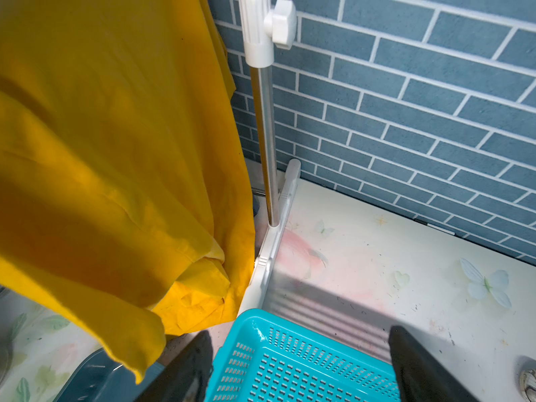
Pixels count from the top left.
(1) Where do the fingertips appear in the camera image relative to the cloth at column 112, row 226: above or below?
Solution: below
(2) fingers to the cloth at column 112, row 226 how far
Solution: 145 mm
